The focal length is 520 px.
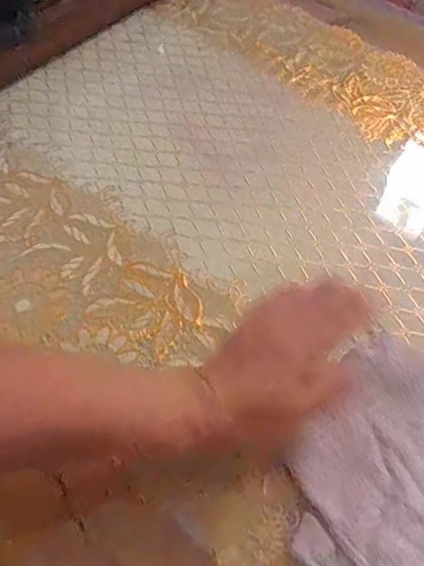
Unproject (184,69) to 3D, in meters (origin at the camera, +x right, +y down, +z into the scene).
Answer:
(-0.036, -0.271, 0.627)

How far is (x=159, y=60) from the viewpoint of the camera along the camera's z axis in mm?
633

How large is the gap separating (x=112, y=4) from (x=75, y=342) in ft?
1.46

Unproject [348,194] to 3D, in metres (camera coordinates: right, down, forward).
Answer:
(0.147, -0.095, 0.543)

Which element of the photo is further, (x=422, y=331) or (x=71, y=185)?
(x=71, y=185)

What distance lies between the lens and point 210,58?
640 mm

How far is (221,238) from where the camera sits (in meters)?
0.51

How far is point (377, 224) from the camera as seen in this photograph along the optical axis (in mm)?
524

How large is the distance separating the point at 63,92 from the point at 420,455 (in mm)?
523

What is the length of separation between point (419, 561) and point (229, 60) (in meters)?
0.55

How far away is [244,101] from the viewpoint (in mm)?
606

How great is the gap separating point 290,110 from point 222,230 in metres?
0.20

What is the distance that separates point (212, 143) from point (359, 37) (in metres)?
0.29

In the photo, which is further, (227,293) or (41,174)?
(41,174)

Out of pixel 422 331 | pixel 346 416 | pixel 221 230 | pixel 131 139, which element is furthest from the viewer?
pixel 131 139

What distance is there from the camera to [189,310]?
47.9 centimetres

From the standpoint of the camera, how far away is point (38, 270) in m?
0.50

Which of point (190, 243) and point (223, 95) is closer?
point (190, 243)

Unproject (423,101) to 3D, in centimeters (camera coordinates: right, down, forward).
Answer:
(26.3, -22.5, 60.3)

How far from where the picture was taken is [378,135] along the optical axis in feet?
1.91

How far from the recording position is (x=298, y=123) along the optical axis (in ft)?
1.95

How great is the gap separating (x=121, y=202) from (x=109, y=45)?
255mm

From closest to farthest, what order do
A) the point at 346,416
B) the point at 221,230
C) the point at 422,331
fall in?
the point at 346,416, the point at 422,331, the point at 221,230
